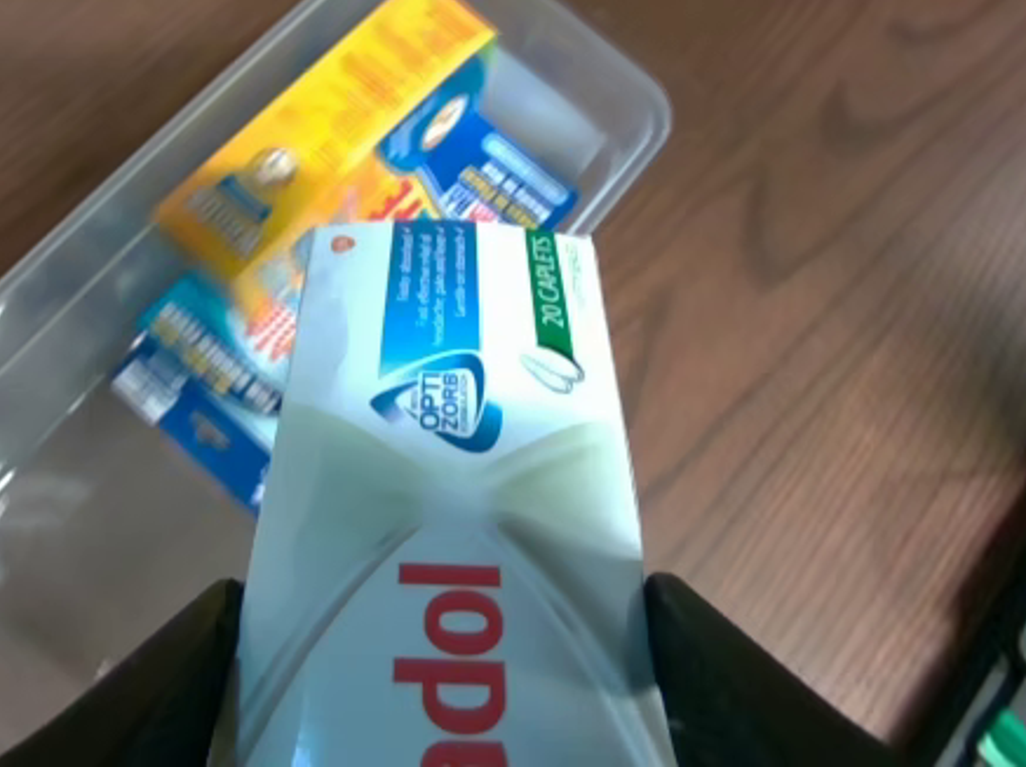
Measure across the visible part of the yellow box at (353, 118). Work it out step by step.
Real size: about 14.0 cm
Opposite edges: (205, 267), (465, 7)
Size in pixels = sqrt((465 - 205)^2 + (267 - 7)^2) = 368 px
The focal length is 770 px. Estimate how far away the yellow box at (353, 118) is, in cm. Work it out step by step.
Distance = focal length * real size / size in pixels = 770 * 14.0 / 368 = 29.3 cm
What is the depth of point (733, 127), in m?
0.392
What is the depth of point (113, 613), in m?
0.308
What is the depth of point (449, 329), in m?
0.105
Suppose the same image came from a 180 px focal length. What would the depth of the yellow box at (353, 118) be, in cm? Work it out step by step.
Distance = focal length * real size / size in pixels = 180 * 14.0 / 368 = 6.8 cm
